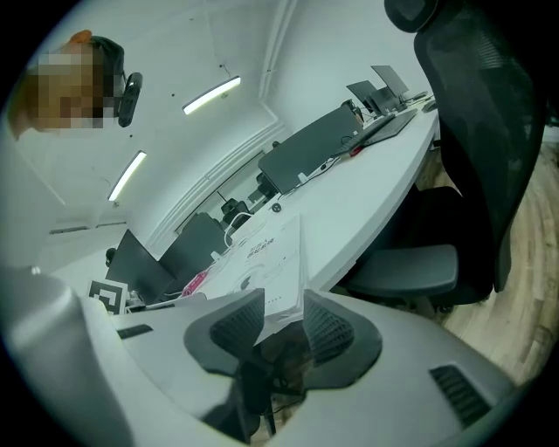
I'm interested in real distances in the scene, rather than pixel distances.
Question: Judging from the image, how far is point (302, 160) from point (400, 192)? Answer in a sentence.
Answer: Measured point to point, point (302, 160) and point (400, 192) are 61.9 centimetres apart.

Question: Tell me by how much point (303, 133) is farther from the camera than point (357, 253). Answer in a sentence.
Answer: From the viewpoint, point (303, 133) is farther than point (357, 253) by approximately 50.5 centimetres.

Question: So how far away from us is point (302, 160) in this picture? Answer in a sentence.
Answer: The camera's distance to point (302, 160) comes out to 69.7 centimetres.

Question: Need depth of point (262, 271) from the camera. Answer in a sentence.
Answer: The camera depth at point (262, 271) is 22.9 centimetres.

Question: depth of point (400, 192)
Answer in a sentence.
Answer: The camera is separated from point (400, 192) by 16.7 centimetres.

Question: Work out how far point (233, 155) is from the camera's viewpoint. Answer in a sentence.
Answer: In camera coordinates, point (233, 155) has a depth of 294.8 centimetres.

